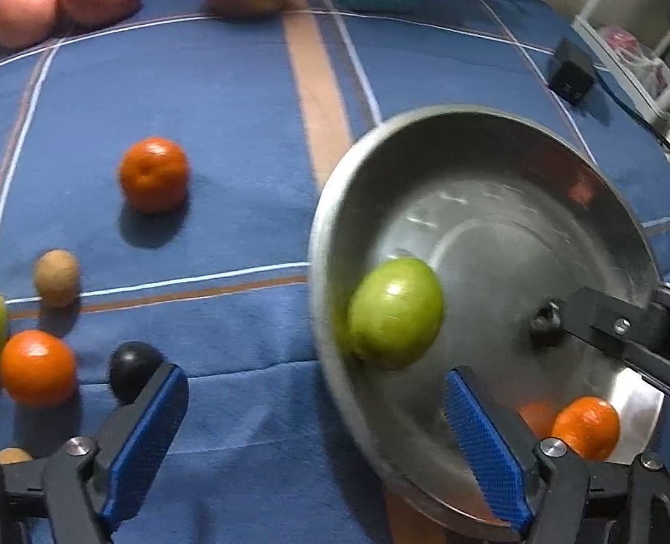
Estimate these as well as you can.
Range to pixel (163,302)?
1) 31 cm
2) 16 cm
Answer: 2
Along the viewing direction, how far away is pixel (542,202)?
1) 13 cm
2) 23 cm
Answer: 2
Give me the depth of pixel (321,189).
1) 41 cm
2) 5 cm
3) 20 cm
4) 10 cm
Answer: 3
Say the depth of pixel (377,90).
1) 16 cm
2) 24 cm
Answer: 2
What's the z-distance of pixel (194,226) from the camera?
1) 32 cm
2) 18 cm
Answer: 2
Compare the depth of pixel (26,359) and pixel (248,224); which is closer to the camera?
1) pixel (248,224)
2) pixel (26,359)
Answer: 2
